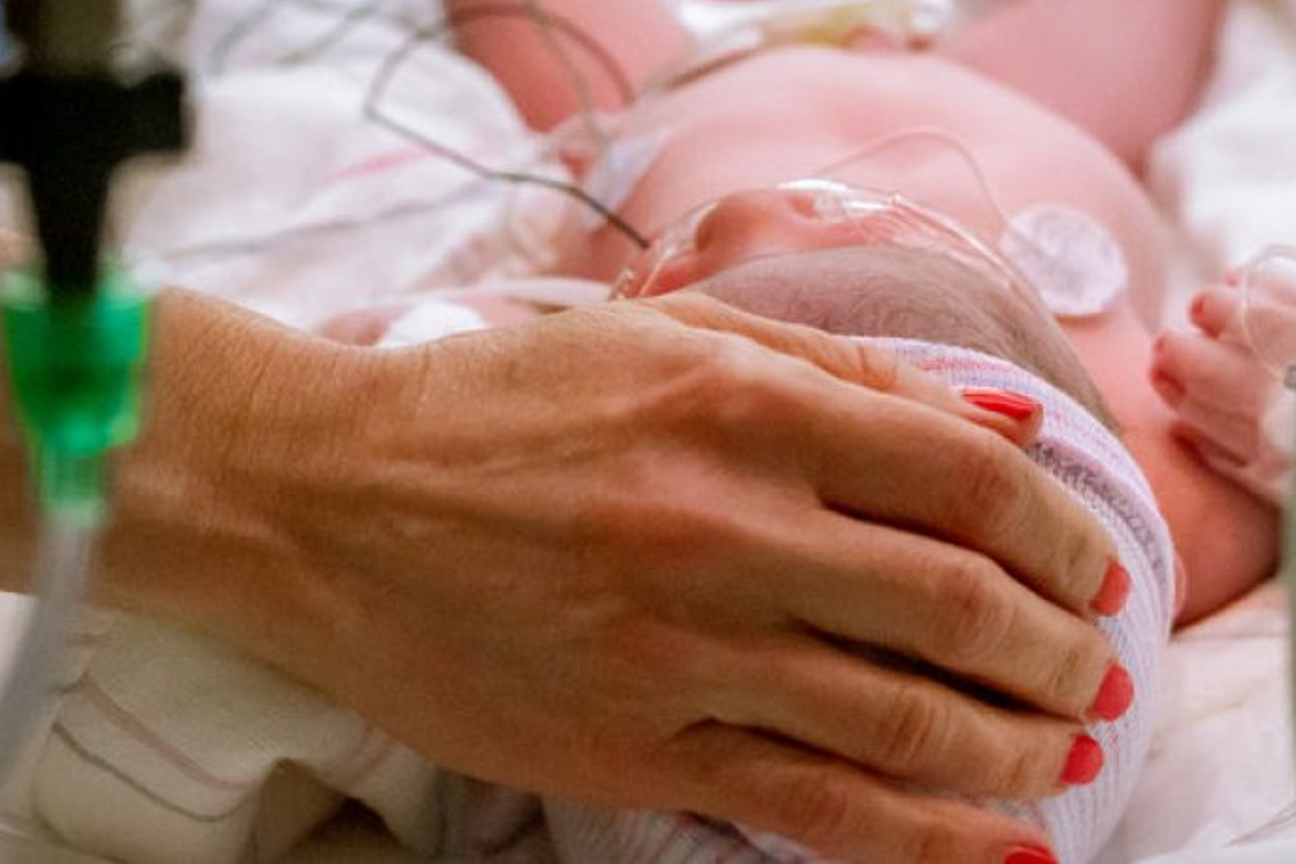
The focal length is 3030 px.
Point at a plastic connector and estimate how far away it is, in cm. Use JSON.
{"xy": [74, 382], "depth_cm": 46.4}
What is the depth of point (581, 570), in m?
0.604
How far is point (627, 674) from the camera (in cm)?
60.5
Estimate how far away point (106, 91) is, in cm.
45.9
